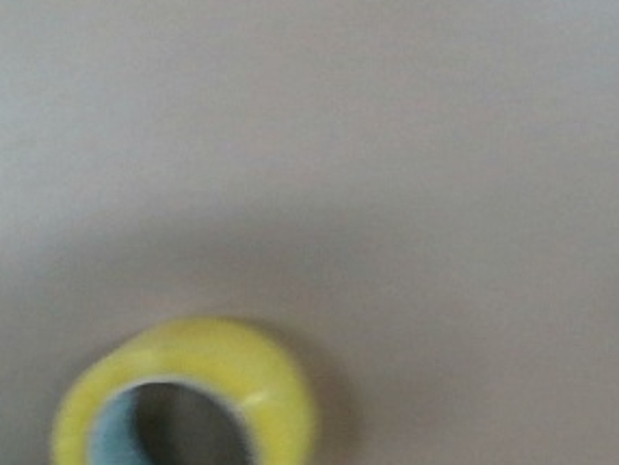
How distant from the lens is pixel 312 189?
1.276ft

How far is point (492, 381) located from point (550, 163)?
4.17 inches

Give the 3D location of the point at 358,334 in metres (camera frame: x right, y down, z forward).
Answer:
(0.024, 0.048, 0.396)

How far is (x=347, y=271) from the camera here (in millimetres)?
393

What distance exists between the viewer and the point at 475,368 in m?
0.389

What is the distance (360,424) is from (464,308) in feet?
0.251

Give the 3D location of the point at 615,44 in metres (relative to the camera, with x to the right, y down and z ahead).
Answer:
(0.134, -0.082, 0.356)

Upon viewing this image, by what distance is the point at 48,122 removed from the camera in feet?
1.331

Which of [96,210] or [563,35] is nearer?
[563,35]

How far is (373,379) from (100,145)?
169mm

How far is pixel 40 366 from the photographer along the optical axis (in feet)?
1.397

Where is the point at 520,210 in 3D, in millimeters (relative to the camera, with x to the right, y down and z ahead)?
(96, -10, 374)

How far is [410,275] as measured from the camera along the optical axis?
388mm

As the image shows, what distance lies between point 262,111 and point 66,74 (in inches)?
3.70

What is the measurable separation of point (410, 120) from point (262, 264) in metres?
0.096

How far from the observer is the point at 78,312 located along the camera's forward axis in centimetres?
41.8

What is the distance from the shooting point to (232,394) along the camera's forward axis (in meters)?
0.357

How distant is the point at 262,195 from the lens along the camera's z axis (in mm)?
393

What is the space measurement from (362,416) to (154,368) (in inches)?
4.03

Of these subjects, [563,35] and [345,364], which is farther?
[345,364]

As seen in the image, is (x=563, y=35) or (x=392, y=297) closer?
(x=563, y=35)
